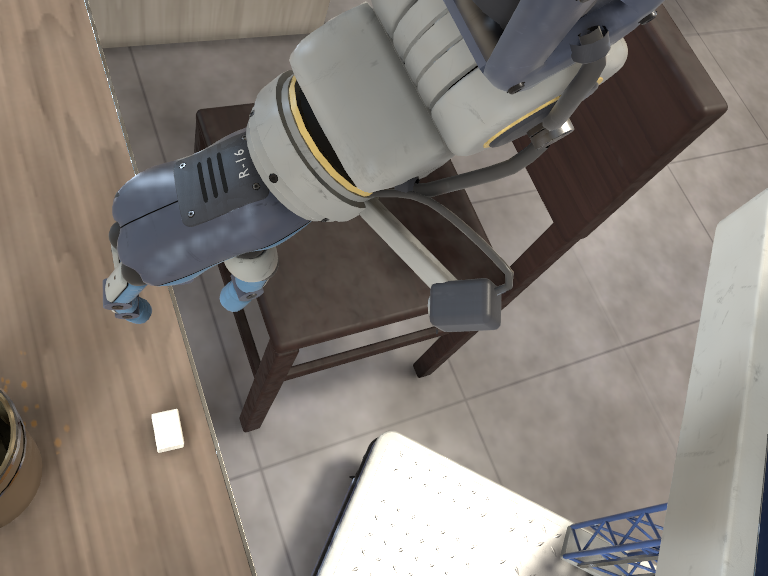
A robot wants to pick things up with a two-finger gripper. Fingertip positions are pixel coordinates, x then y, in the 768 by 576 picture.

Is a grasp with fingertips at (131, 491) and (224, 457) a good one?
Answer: No

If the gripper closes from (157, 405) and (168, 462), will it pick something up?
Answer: Yes

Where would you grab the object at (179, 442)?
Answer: [[138, 439], [197, 426]]

